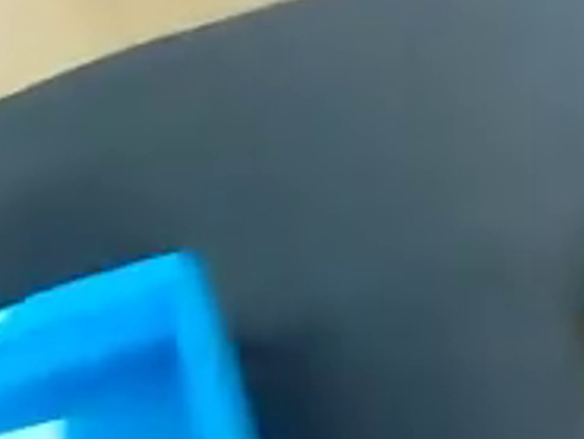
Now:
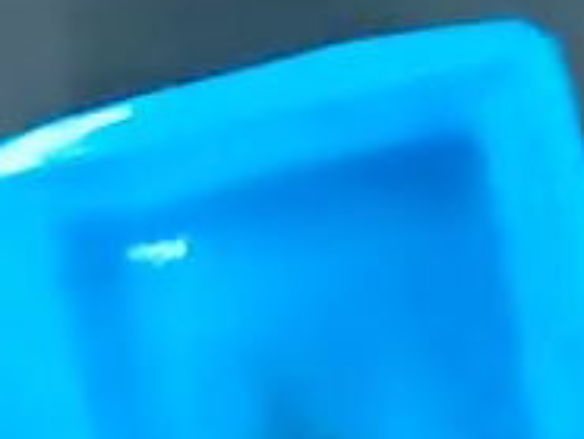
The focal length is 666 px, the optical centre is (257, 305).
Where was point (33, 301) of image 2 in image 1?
out of view
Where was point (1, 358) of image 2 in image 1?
out of view
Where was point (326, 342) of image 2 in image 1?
out of view
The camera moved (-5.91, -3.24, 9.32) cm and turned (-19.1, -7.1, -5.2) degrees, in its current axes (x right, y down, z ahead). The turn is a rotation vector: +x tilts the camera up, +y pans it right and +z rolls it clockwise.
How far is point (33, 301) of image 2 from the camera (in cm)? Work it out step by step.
Same point in image 1: out of view, so can't triangulate
Depth ~ 20.9 cm
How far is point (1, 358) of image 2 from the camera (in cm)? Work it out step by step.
Same point in image 1: out of view, so can't triangulate
Depth ~ 18.7 cm
